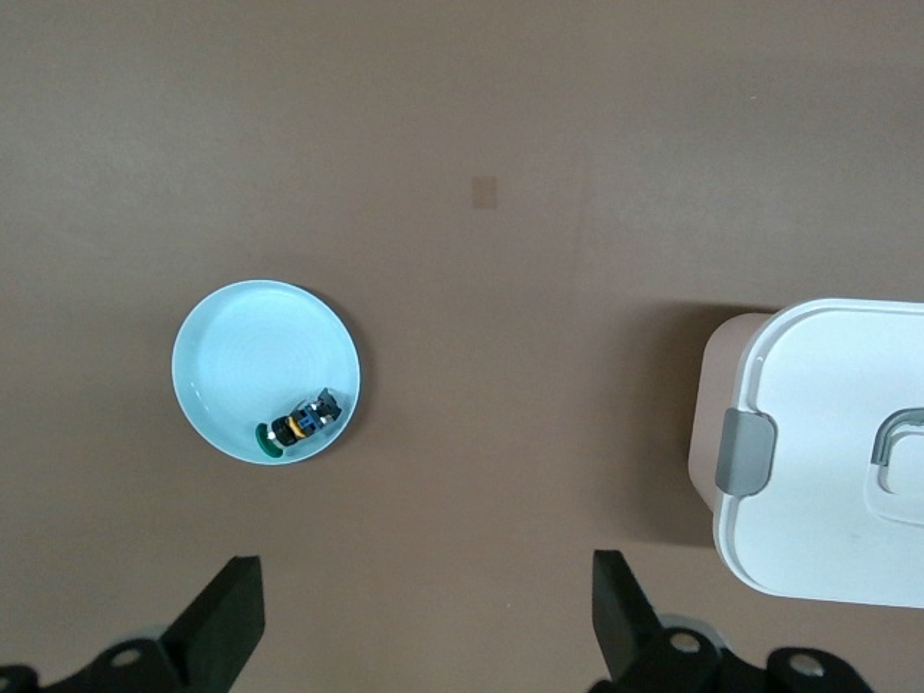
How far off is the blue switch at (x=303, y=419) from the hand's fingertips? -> 15.5 inches.
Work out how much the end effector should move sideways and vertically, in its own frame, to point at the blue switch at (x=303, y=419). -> Left by 5.7 inches / down by 1.3 inches.
